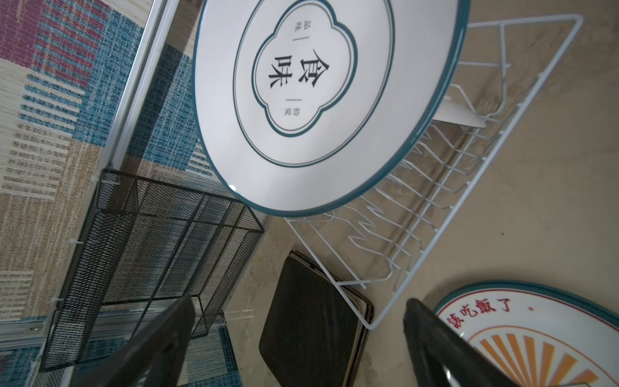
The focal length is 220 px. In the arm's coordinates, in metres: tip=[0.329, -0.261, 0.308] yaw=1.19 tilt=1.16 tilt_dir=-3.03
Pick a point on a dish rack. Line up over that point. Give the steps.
Dish rack: pixel (394, 222)
Spot straight below the gripper: (458, 306)
Gap right in the image ≈ -0.061 m
Gap up in the image ≈ 0.119 m
Image right, in the arm's axes = (cos(yaw), sin(yaw)) = (cos(1.19), sin(1.19)) = (0.372, 0.928)
Image up, in the arm's axes = (-sin(yaw), cos(yaw)) = (-0.928, 0.372)
Move = gap right × image right + gap up × image up = -0.061 × (0.372, 0.928) + 0.119 × (-0.928, 0.372) = (-0.133, -0.012) m
Target = tip + move = (0.329, -0.261) + (-0.133, -0.012) = (0.196, -0.273) m
Length of the move = √((-0.133)² + (-0.012)²) = 0.134 m
Lined up to begin with (within 0.02 m)? 0.134 ≥ 0.02, so no
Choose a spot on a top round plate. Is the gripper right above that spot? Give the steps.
Top round plate: pixel (321, 81)
Spot straight below the gripper: (458, 306)
Gap right in the image ≈ 0.020 m, ignoring height (the point only appears left of the landing spot because of the viewpoint)
Gap up in the image ≈ 0.125 m
Image right, in the arm's axes = (cos(yaw), sin(yaw)) = (cos(1.19), sin(1.19)) = (0.372, 0.928)
Image up, in the arm's axes = (-sin(yaw), cos(yaw)) = (-0.928, 0.372)
Move = gap right × image right + gap up × image up = 0.020 × (0.372, 0.928) + 0.125 × (-0.928, 0.372) = (-0.109, 0.065) m
Target = tip + move = (0.329, -0.261) + (-0.109, 0.065) = (0.220, -0.196) m
Length of the move = √((-0.109)² + 0.065²) = 0.127 m
Lined up (within 0.02 m)? 0.127 ≥ 0.02, so no
